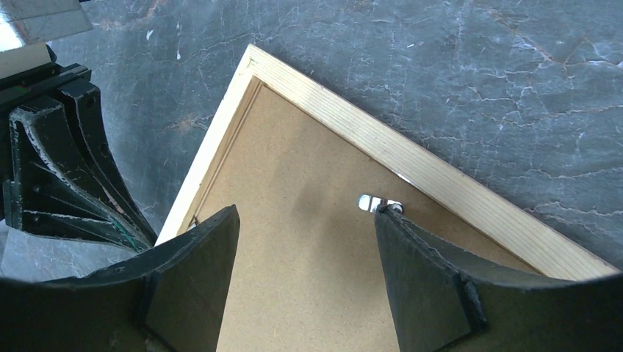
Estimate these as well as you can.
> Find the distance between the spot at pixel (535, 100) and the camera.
About 5.2 in from the camera.
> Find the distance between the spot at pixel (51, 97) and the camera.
About 6.6 in from the camera.
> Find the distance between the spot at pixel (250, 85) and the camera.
About 7.4 in from the camera.
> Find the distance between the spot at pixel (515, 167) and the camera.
About 5.3 in from the camera.
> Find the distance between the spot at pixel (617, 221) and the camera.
About 4.7 in from the camera.
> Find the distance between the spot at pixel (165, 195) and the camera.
About 10.1 in from the camera.
